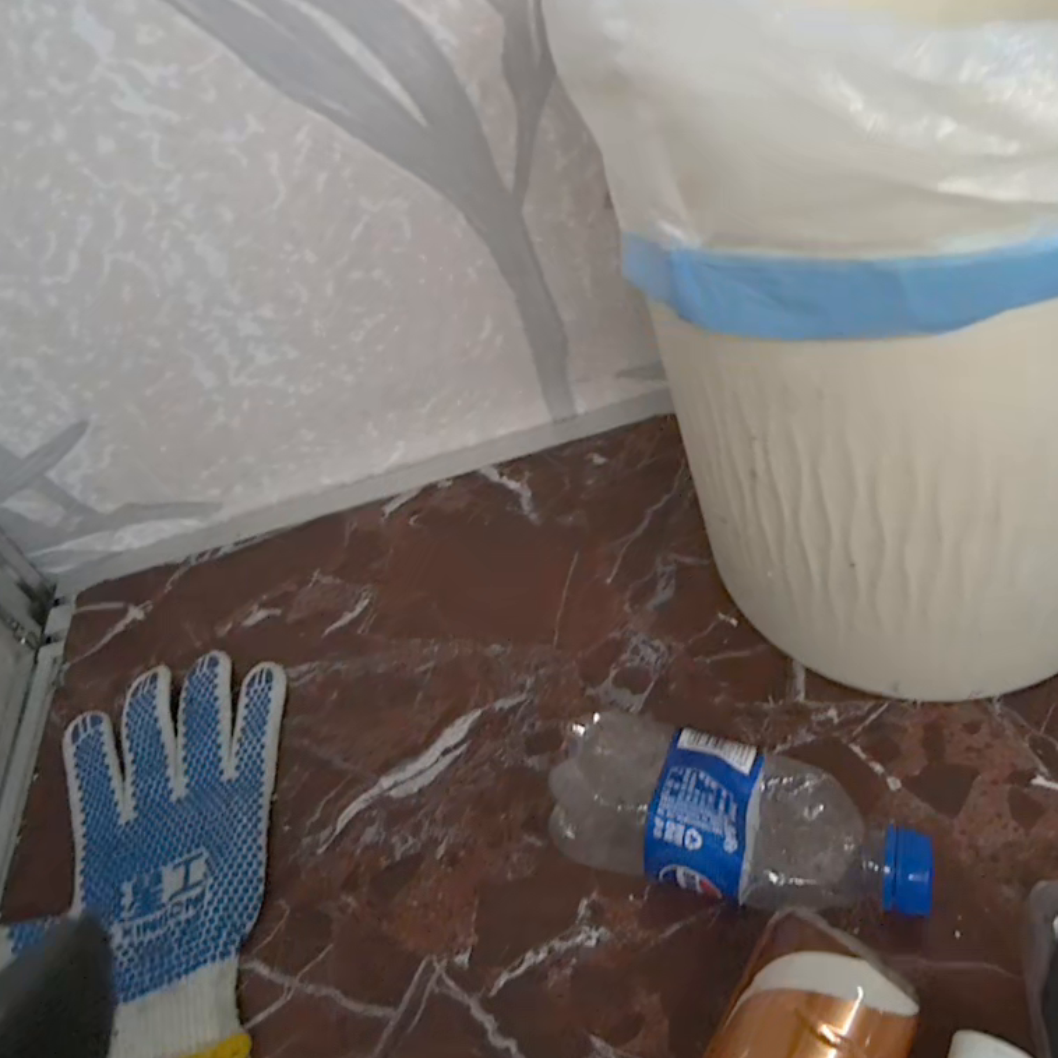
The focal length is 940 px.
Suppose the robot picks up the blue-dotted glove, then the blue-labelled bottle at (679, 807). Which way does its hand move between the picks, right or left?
right
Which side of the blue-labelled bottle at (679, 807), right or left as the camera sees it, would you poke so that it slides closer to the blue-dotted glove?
right
